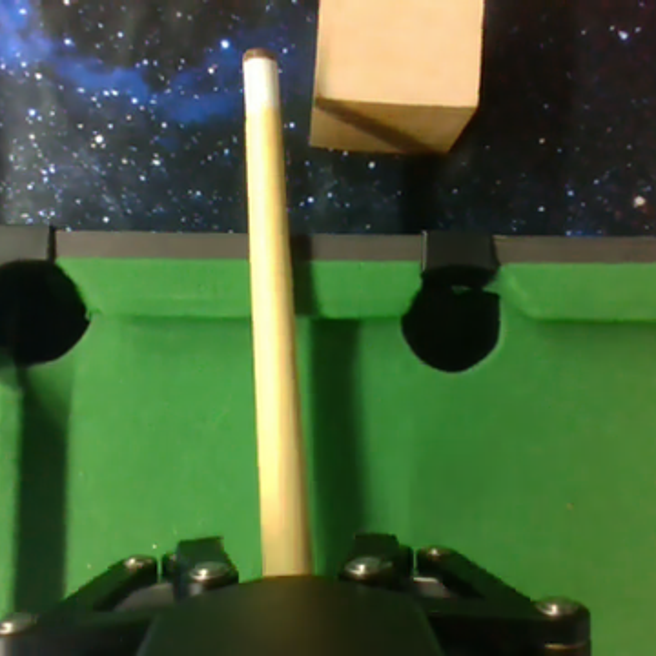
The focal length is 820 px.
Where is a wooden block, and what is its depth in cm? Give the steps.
Pixel: (399, 46)
Opposite edges: (317, 71), (479, 78)
Size in pixels = √((479 − 317)² + (78 − 71)²) = 162 px
Physical size ≈ 5.7 cm
Depth = focal length × physical size / size in pixels = 820 × 5.7 / 162 = 28.9 cm
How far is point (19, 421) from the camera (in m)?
0.27
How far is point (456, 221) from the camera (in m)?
0.34
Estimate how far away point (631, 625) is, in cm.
28.0
